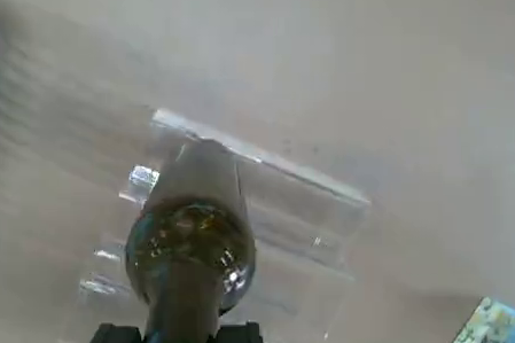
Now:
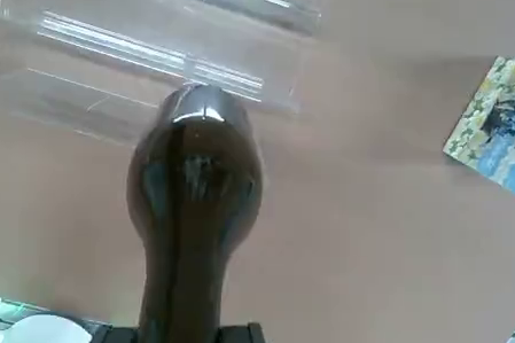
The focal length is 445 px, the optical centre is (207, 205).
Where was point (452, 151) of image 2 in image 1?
out of view
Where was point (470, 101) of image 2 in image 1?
[463, 328]
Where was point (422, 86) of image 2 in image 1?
[425, 313]
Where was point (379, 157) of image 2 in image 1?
out of view
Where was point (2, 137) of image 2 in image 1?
[61, 326]
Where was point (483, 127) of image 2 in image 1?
out of view
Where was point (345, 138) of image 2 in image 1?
out of view
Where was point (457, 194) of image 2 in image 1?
out of view
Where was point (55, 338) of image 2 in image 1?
out of view
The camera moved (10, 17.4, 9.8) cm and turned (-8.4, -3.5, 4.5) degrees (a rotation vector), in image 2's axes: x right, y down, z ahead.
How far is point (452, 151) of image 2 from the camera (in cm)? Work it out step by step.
Same point in image 1: out of view, so can't triangulate
Estimated depth ≈ 52.7 cm
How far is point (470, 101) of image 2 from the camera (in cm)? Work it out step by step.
Same point in image 1: (463, 328)
Lens distortion: small
Without the rotation = (463, 328) rotated by (8.4, 3.5, -4.5) degrees = (500, 242)
Parallax in y = 242 − 101 = 141 px
Pixels from centre = 242 − 205 = 37 px
Depth = (focal length × move down − pixels from centre × move ahead) / parallax = (445 × 17.4 − 37 × 9.8) / 141 = (7743 − 362.6) / 141 = 7380.4 / 141 = 52.3 cm
